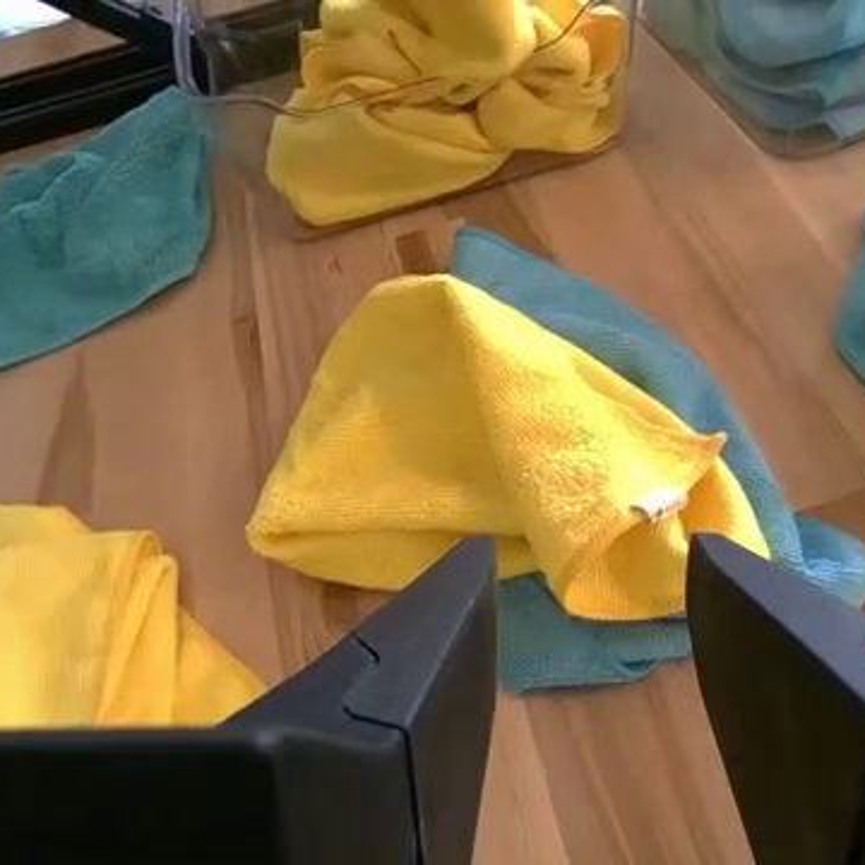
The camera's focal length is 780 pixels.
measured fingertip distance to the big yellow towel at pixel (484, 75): 403 mm
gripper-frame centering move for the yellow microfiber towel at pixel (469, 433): 36 mm left, 58 mm down
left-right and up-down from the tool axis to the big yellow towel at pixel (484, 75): 38 mm left, 91 mm up
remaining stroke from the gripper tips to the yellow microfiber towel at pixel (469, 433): 205 mm
